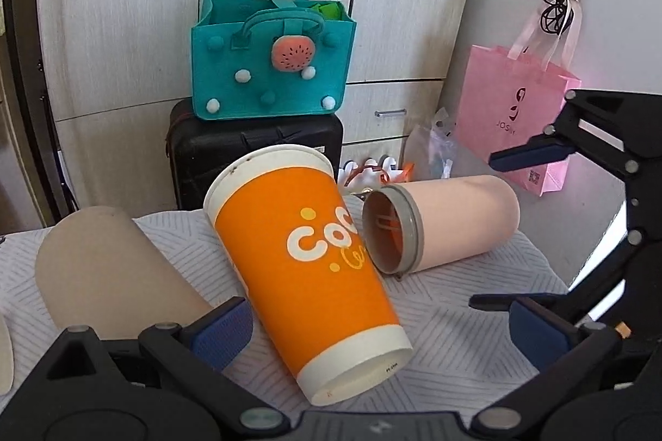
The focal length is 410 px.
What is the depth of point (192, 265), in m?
0.251
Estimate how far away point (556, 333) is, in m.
0.105
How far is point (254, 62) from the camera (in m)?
0.644
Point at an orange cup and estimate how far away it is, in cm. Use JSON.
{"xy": [274, 207], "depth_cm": 21.0}
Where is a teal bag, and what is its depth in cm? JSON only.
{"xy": [262, 55], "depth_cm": 63.9}
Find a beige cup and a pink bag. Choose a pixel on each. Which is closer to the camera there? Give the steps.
Beige cup: pixel (422, 225), depth ≈ 25.2 cm
Pink bag: pixel (513, 92), depth ≈ 83.4 cm
Comparison: 25.2 < 83.4
Closer: beige cup
